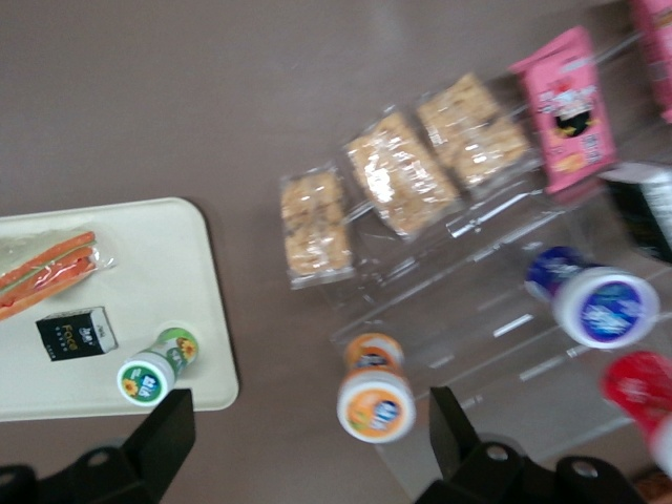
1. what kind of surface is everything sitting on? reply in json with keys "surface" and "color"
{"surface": "plain flat tabletop", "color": "greyish brown"}
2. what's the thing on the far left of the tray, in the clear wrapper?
a wrapped sandwich
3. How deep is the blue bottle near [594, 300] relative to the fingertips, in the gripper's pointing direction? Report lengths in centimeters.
~11.4 cm
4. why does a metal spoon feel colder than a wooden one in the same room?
metal conducts heat away from your hand faster than wood does.
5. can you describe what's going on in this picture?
a robot gripper's black fingers reach in from the bottom over a table of snacks and small bottles. on the left a pale tray holds a few items, and on the right more bottles and packaged snacks sit in and around a clear plastic rack. the right side of the shot is a bit blurry.
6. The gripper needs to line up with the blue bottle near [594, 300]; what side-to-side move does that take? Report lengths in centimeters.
Right 17.7 cm
